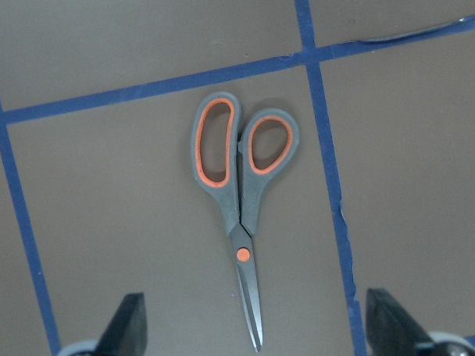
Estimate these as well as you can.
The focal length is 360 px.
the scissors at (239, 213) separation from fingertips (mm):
113
